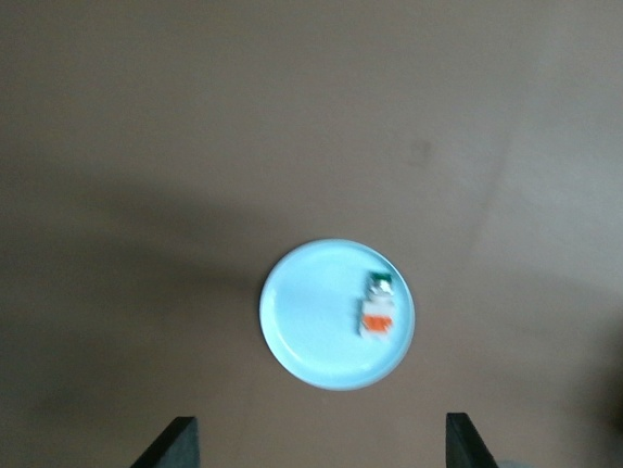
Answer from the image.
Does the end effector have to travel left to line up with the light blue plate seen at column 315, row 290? yes
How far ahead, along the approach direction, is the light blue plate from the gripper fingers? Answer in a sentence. Looking down the gripper's axis, the fingertips are behind the light blue plate by 35.0 centimetres.
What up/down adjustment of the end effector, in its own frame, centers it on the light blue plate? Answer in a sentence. For the arm to point straight at the light blue plate, its up/down shift in the gripper's own frame is 0.1 centimetres up.
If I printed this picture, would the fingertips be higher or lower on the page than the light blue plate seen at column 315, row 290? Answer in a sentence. In the picture, the fingertips appear lower than the light blue plate seen at column 315, row 290.
